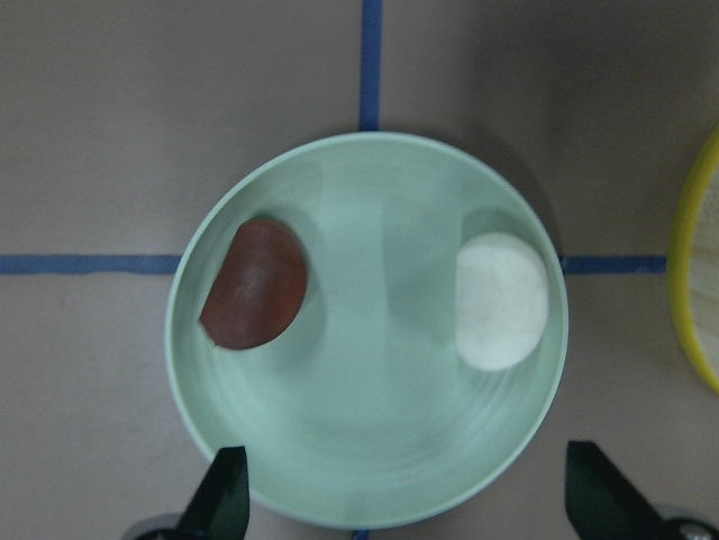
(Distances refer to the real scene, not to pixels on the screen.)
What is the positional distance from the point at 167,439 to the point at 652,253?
0.284 m

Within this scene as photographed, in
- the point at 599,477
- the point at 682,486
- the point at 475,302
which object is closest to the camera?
the point at 599,477

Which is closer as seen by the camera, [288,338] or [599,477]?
[599,477]

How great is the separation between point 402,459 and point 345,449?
3.2 centimetres

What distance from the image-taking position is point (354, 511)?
27.7 centimetres

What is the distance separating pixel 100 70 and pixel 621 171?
265 millimetres

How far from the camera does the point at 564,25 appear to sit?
0.256 meters

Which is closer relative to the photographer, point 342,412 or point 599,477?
point 599,477

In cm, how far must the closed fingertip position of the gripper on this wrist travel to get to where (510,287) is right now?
11.3

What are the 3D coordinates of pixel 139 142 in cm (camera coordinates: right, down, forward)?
(-10.9, -6.4, 25.6)

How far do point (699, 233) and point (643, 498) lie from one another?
194mm

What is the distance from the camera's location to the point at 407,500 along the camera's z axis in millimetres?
280

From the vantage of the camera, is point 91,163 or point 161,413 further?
point 161,413

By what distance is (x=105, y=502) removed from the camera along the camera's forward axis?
0.963 ft

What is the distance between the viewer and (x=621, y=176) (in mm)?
273

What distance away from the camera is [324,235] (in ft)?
0.866

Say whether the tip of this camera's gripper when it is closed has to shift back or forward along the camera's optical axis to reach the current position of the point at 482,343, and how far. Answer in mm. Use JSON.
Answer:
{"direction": "forward", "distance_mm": 87}

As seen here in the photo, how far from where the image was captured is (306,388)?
0.281m

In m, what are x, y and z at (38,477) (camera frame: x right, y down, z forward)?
(-0.180, 0.114, 0.288)

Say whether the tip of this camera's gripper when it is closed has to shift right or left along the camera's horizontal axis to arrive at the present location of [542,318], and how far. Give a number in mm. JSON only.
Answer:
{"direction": "right", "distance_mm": 72}

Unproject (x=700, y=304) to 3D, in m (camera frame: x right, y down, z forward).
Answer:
(0.171, 0.016, 0.264)

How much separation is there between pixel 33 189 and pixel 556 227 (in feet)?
0.877

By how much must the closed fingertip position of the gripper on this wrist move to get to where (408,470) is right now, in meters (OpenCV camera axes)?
(0.013, 0.052, 0.126)

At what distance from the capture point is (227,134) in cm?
25.7

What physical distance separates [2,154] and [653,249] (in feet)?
1.108

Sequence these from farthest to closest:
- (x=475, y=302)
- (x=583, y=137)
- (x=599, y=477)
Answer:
(x=583, y=137) → (x=475, y=302) → (x=599, y=477)

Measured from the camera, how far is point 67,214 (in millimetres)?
261
